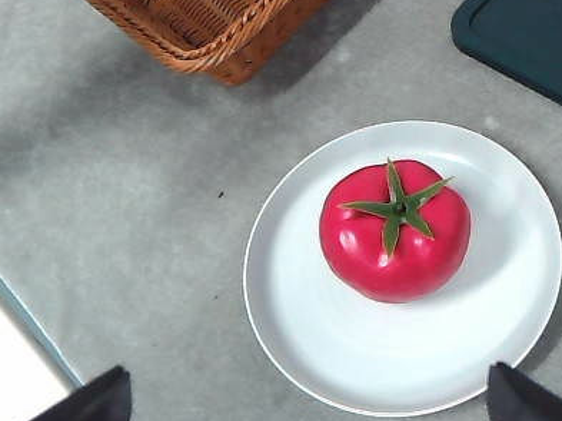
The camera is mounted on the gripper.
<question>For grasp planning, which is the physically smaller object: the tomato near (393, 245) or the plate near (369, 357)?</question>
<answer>The tomato</answer>
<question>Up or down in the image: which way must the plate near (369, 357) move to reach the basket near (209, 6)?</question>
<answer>Up</answer>
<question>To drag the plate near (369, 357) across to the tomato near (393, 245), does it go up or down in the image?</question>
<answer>Up</answer>
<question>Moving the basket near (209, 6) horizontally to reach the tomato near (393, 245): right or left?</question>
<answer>Right</answer>
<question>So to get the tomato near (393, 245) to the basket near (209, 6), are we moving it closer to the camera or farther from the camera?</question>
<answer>Farther</answer>
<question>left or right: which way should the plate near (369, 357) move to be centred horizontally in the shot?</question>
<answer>Left</answer>
